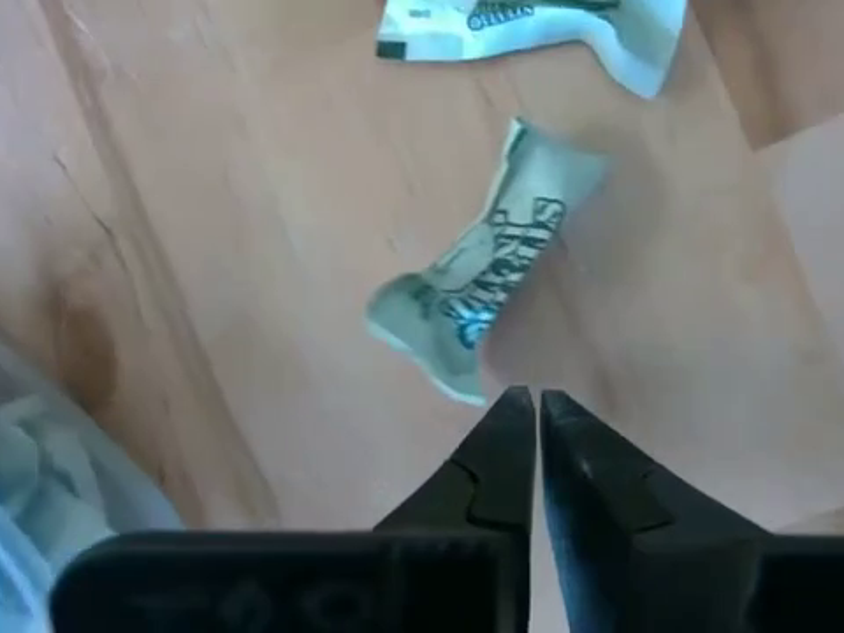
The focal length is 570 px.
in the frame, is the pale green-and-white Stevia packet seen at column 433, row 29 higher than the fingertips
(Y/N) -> Y
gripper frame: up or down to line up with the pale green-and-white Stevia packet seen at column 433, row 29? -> up
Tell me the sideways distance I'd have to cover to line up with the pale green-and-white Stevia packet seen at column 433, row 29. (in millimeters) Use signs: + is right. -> -21
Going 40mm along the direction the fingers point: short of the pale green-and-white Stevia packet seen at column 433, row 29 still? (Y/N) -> N
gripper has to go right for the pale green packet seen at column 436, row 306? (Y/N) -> N
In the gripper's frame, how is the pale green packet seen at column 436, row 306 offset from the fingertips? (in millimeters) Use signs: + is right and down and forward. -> (-20, -21, 7)
